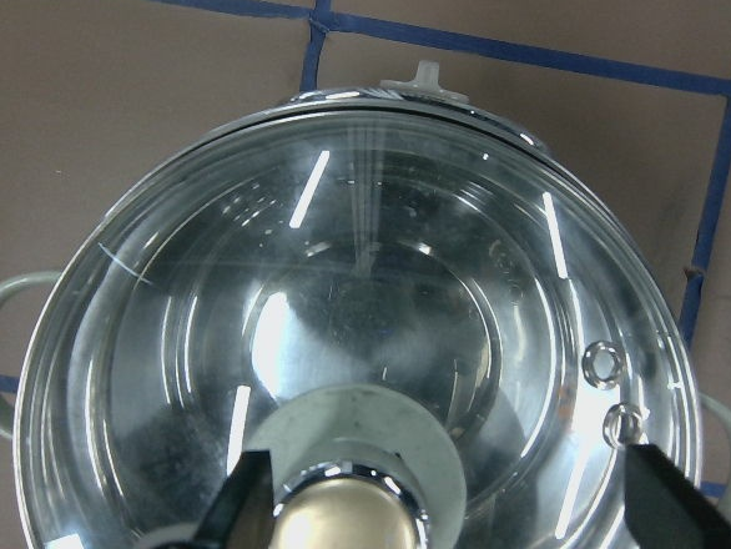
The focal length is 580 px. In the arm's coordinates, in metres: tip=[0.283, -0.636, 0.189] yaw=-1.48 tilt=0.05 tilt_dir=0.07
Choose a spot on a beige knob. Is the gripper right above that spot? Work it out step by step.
Beige knob: at (348, 504)
Where the gripper would land: (442, 445)
Error right in the image ≈ -0.026 m
Error up in the image ≈ -0.005 m
Image right, in the arm's axes = (cos(yaw), sin(yaw)) = (cos(-1.48), sin(-1.48)) = (0.091, -0.996)
Image up, in the arm's axes = (-sin(yaw), cos(yaw)) = (0.996, 0.091)
Move = error right × image right + error up × image up = -0.026 × (0.091, -0.996) + (-0.005) × (0.996, 0.091) = (-0.007, 0.025) m
New position = tip + move = (0.283, -0.636) + (-0.007, 0.025) = (0.276, -0.611) m
Length of the move = √((-0.007)² + 0.025²) = 0.026 m
Lined up (within 0.02 m)? 0.026 ≥ 0.02, so no
